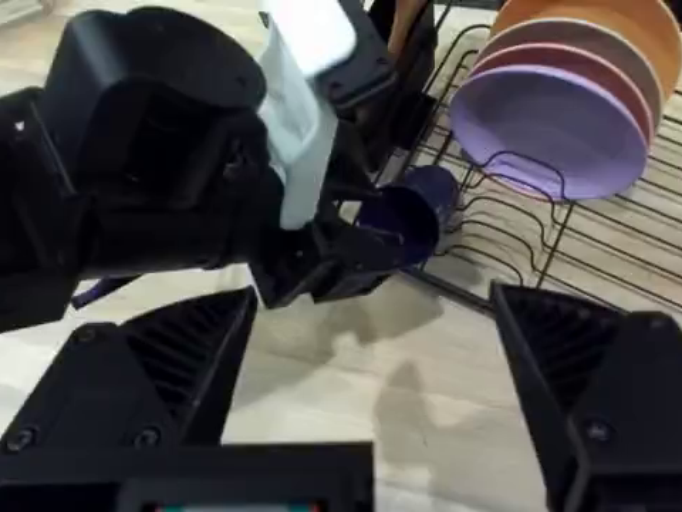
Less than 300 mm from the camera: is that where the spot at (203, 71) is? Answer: yes
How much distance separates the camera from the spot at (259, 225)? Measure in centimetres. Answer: 29.0 cm from the camera.
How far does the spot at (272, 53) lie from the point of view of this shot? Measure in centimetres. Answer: It's about 24.0 cm away.
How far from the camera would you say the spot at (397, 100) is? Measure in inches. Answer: The spot at (397, 100) sits about 19.4 in away.
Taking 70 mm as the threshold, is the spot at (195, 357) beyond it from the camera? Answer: yes
